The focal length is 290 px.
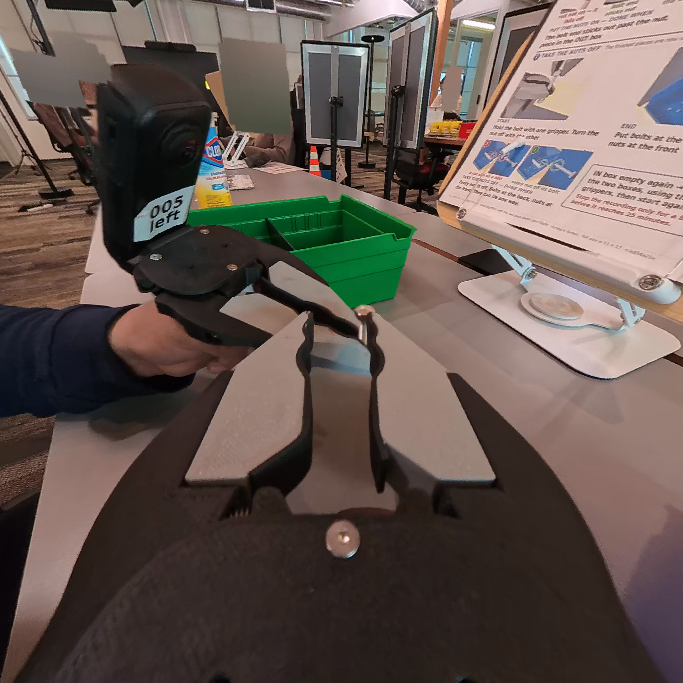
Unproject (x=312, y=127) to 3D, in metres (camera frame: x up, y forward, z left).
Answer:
(0.907, 1.212, 0.124)

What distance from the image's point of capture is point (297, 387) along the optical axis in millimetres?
88

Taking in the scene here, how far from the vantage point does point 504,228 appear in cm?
30.0

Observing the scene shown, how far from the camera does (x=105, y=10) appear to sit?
3.587ft

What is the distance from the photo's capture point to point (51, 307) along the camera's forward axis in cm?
181.4

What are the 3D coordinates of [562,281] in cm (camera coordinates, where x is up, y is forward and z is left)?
(9.9, 47.4, -36.6)

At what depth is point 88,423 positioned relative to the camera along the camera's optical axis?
0.840 feet

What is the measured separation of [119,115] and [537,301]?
457 millimetres

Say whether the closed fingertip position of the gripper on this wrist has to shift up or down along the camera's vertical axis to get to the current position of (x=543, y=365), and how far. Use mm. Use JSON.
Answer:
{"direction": "down", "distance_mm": 40}

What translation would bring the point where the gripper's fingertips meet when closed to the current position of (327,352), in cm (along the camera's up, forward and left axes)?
(-2.0, 0.9, 0.7)

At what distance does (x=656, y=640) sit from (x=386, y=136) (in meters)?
1.290

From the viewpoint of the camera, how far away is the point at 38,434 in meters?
1.114

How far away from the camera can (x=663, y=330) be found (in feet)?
1.205

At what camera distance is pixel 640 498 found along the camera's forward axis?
20.8 cm

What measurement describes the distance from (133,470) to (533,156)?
41.6 centimetres

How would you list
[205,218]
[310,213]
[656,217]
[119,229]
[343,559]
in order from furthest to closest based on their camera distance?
1. [310,213]
2. [205,218]
3. [656,217]
4. [119,229]
5. [343,559]

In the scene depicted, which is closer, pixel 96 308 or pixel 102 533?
pixel 102 533

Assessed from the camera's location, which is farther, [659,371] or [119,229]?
[659,371]

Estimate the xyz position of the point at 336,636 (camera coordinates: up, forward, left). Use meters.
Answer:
(-0.041, 0.040, 0.001)

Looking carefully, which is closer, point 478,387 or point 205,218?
point 478,387

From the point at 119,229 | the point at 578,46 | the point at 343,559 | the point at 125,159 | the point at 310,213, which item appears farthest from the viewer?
the point at 310,213

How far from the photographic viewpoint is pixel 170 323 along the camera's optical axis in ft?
0.630

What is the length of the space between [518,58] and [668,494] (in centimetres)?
46.2

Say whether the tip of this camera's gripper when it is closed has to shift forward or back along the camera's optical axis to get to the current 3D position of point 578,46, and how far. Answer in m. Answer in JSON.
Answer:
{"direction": "forward", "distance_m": 0.133}

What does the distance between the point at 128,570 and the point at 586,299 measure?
0.547m

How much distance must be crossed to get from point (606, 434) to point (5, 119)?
7.322 meters

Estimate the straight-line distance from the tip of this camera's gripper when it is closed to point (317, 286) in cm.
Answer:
4.7
